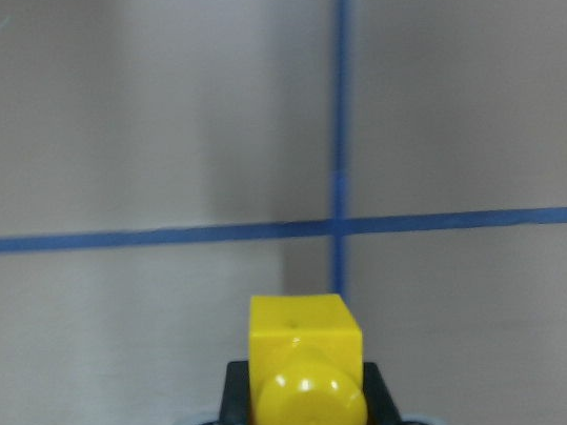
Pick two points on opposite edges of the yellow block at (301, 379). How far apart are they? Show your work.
Actual size ≈ 3.1 cm
Edge pixels: (249, 379), (362, 379)
Size in the image = 362 - 249 = 113 px
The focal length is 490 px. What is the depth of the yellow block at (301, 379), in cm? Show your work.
Depth = focal length × actual size / size in the image = 490 × 3.1 / 113 = 13.4 cm
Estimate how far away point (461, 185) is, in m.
0.310
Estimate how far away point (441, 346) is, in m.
0.315
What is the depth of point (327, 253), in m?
0.309
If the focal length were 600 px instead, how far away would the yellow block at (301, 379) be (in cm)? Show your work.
Depth = focal length × actual size / size in the image = 600 × 3.1 / 113 = 16.5 cm
